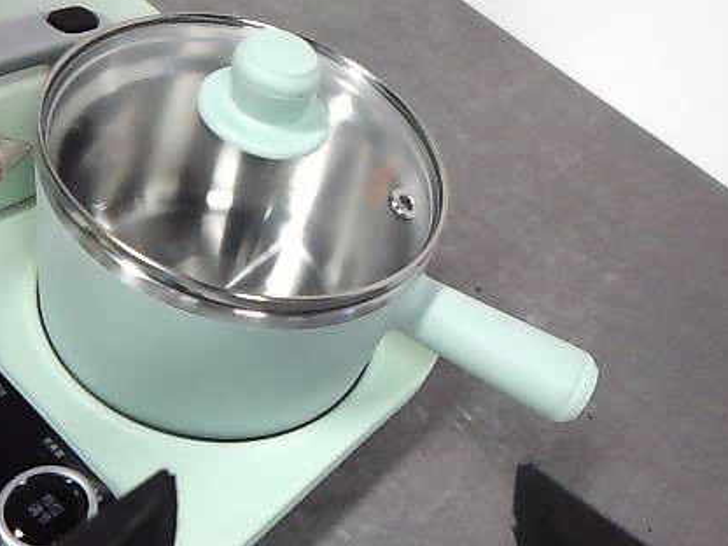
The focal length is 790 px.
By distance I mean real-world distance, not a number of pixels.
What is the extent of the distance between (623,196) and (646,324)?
132 mm

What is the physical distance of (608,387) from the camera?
49.0 centimetres

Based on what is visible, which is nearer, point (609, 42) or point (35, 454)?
point (35, 454)

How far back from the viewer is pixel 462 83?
0.668 meters

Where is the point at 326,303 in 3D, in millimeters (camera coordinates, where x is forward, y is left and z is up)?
(263, 13, -10)

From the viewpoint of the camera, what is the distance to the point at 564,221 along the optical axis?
1.929 ft

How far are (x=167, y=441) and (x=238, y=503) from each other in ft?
0.125

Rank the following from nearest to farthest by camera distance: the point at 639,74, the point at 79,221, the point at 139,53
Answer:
the point at 79,221 < the point at 139,53 < the point at 639,74

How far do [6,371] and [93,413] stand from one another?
3.8 cm

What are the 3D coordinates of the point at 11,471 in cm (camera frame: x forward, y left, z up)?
(28.2, 12.8, -7.2)

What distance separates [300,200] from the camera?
0.326m

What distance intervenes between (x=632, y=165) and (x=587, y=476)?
32.1cm

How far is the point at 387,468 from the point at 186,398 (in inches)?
5.70

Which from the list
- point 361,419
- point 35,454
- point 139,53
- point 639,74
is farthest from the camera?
point 639,74

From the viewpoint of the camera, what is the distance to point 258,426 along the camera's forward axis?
31.4 cm

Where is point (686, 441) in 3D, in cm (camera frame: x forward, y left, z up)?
(48.1, -19.5, -10.2)

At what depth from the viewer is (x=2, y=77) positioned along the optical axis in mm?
342

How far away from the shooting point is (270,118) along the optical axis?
0.273 m

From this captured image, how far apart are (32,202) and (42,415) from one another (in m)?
0.114

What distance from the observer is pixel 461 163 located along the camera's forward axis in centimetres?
59.5

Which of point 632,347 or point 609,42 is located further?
point 609,42

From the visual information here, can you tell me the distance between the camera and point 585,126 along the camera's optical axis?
26.94 inches
